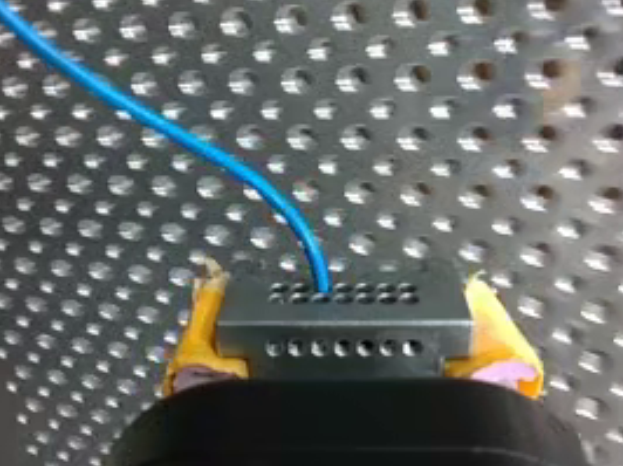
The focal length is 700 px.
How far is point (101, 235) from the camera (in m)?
0.29
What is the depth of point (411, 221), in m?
0.24
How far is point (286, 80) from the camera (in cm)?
24.0
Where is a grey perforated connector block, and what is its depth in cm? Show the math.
Position in the image: (378, 329)
Opposite edges: (218, 320), (471, 320)
Span in pixels = 471 − 218 = 253 px
Physical span ≈ 4.0 cm
Distance from the camera = focal length × physical span ÷ span in pixels = 700 × 4.0 ÷ 253 = 11.1 cm
